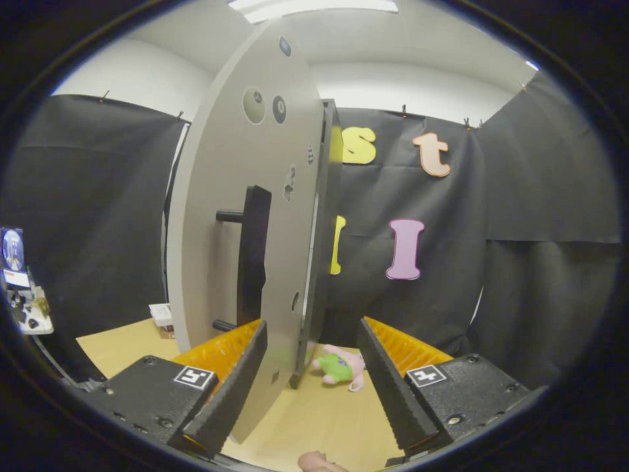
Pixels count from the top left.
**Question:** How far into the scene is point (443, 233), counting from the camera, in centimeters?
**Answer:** 85.7 centimeters

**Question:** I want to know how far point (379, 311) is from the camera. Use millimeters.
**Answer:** 905 millimeters

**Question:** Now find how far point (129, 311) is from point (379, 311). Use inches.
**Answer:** 55.2 inches

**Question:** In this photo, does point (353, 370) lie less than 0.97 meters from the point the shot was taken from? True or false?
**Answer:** true

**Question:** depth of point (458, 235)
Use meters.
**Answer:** 0.839 meters

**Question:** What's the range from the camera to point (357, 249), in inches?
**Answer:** 36.8 inches

